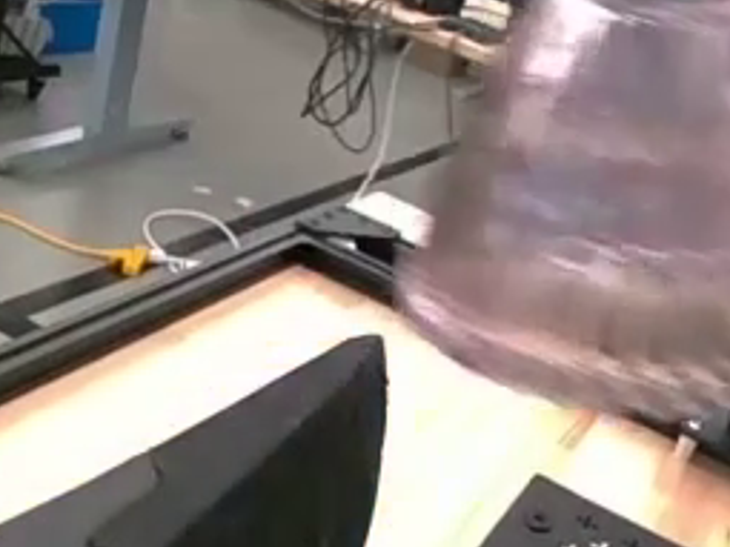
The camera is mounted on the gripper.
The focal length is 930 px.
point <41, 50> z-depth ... 3.16 m.
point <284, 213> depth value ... 2.86 m.
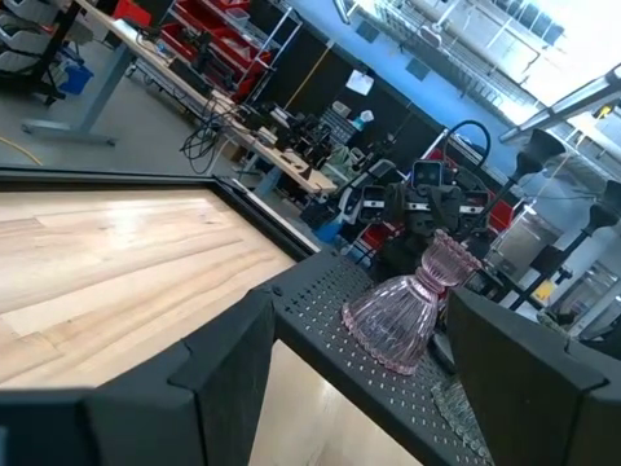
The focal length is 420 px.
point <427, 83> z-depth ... 4.71 m.
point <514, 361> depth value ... 0.07 m.
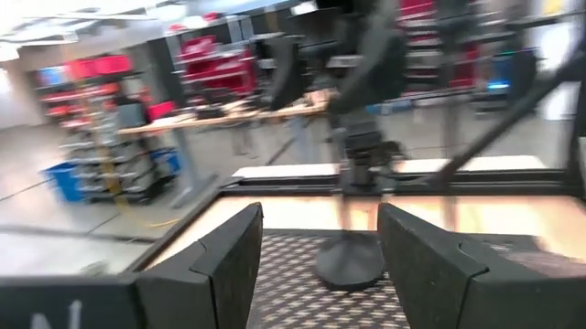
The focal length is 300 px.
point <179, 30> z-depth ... 4.94 m.
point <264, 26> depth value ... 4.67 m.
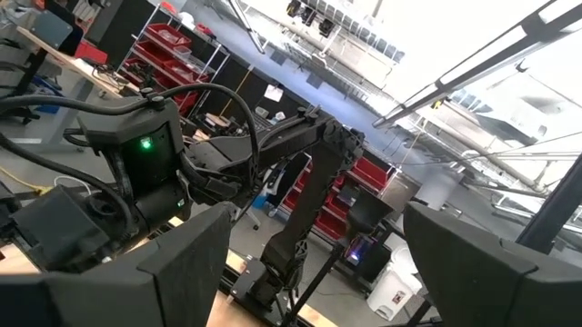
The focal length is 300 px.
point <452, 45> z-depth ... 2.95 m.
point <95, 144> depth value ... 0.24 m.
